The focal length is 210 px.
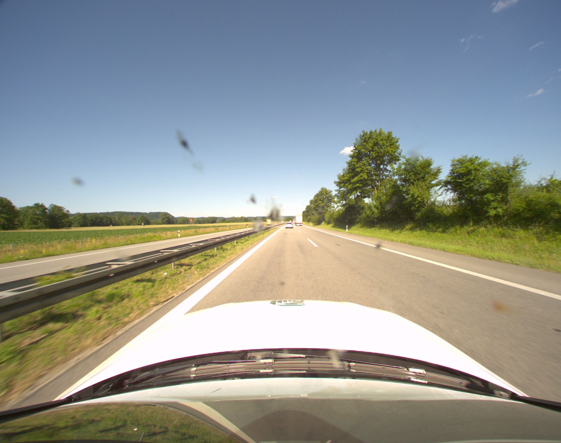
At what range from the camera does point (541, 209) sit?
1040 cm

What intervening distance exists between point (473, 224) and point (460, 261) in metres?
9.07

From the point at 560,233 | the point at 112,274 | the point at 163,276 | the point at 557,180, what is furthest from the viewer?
the point at 557,180

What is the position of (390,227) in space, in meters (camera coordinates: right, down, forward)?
(12.42, 0.77, 24.69)

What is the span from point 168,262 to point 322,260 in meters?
5.27

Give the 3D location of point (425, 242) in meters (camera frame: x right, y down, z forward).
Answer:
(9.02, 1.39, 13.44)

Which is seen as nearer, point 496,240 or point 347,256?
point 347,256

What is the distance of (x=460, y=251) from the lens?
32.8ft

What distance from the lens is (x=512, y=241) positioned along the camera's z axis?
10713 millimetres

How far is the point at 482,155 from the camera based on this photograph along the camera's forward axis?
13.9 metres

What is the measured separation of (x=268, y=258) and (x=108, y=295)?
17.7 ft

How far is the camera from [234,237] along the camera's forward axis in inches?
522

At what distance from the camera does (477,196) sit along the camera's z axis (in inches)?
565

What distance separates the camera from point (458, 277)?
18.4 feet

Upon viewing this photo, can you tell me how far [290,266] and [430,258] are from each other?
19.4ft

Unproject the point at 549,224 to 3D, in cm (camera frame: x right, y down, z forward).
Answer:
(1275, 18, 1009)

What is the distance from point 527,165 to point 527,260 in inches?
284

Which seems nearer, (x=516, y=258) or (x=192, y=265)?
(x=192, y=265)

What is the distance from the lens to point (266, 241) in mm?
16507

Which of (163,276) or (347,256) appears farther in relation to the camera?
(347,256)

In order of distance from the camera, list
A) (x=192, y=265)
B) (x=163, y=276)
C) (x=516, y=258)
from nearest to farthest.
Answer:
(x=163, y=276) → (x=192, y=265) → (x=516, y=258)

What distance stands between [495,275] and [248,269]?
7002mm

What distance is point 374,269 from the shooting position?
6.55m
